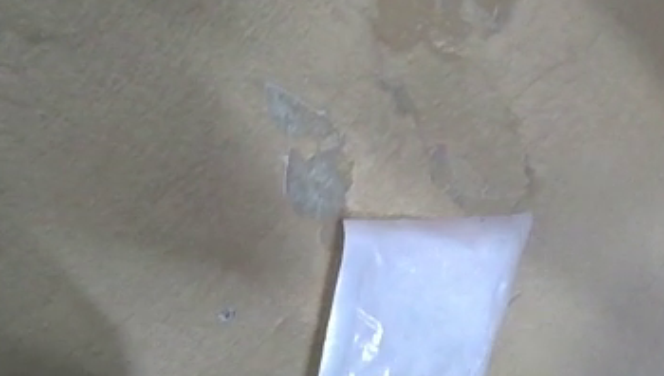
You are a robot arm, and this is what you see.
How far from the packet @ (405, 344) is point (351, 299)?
about 2.3 centimeters
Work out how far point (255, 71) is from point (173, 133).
about 1.8 centimeters
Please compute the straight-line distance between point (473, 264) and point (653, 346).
about 10.0 centimeters
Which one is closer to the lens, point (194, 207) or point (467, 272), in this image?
point (194, 207)
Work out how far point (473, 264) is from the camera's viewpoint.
about 19.5 centimeters
